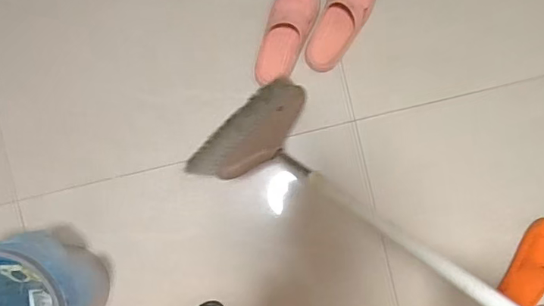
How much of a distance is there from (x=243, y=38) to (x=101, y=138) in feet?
1.33

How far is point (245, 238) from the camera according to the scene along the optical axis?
3.453 ft

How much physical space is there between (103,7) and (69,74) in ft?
0.57

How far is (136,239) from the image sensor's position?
1087mm

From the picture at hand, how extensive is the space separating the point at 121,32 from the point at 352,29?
1.729 feet

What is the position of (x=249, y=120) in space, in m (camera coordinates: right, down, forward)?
(-0.042, -0.060, 0.915)

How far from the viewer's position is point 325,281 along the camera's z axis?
1050 mm

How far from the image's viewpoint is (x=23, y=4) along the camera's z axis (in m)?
1.10

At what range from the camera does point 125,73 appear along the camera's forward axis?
1.11 m

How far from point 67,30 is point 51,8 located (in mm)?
58

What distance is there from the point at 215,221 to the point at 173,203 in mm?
107

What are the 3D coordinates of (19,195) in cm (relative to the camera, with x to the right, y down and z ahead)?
(-57.9, 9.9, 108.2)

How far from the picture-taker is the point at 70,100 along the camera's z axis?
1111mm

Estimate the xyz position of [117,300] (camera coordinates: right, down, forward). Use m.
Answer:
(-0.362, 0.347, 1.073)

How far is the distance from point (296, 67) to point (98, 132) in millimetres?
485

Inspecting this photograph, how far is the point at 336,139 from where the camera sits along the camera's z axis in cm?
106.4

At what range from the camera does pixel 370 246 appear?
1.03 m

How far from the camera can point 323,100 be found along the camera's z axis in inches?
42.78
